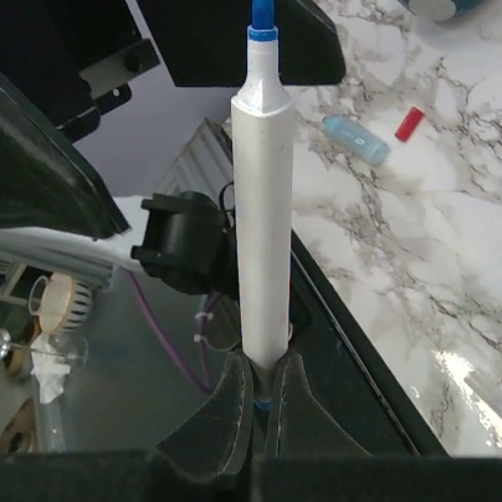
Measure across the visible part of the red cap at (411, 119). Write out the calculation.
True size ≈ 3.2 cm
Endpoints: (399, 139), (419, 109)
Size in the image = √((419 - 399)² + (139 - 109)²) = 36 px
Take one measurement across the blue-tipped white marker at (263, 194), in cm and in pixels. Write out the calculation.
True size ≈ 1.2 cm
Endpoints: (235, 194), (291, 194)
Size in the image = 291 - 235 = 56 px
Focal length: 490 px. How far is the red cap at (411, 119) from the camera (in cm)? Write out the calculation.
Distance from the camera = focal length · true size / size in the image = 490 · 3.2 / 36 = 43.6 cm
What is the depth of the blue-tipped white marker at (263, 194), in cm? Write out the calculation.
Distance from the camera = focal length · true size / size in the image = 490 · 1.2 / 56 = 10.5 cm
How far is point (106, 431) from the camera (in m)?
0.698
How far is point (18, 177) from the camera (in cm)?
9.8
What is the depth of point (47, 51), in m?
0.138
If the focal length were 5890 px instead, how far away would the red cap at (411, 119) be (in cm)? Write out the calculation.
Distance from the camera = focal length · true size / size in the image = 5890 · 3.2 / 36 = 523.6 cm
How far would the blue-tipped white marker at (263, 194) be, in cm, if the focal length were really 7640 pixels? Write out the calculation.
Distance from the camera = focal length · true size / size in the image = 7640 · 1.2 / 56 = 163.7 cm
